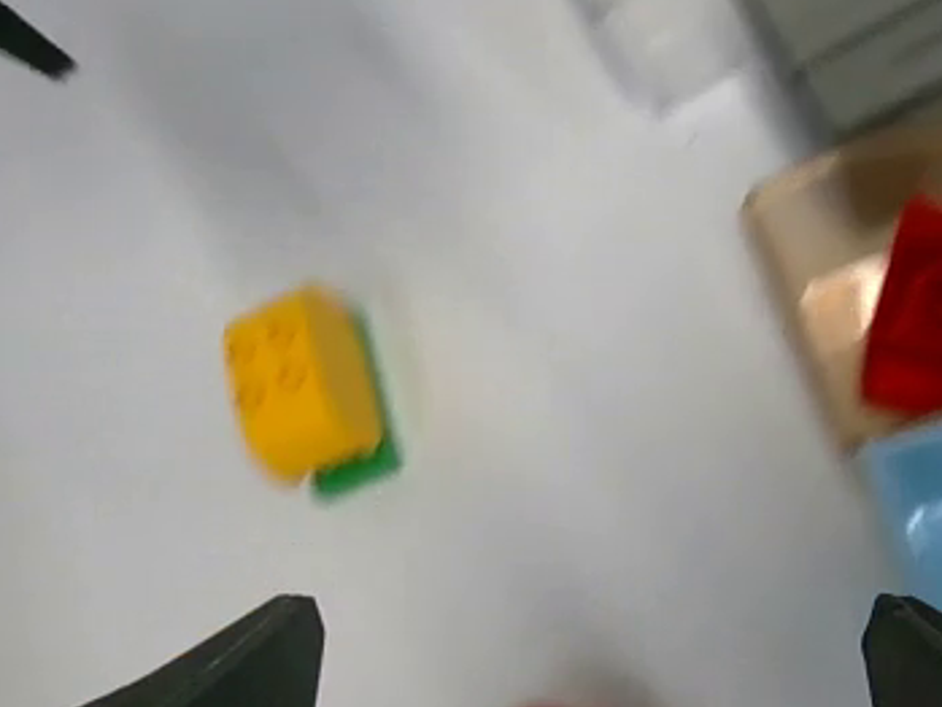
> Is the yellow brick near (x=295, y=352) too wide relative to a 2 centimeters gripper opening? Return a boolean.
true
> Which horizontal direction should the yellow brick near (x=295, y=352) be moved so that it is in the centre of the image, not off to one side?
right
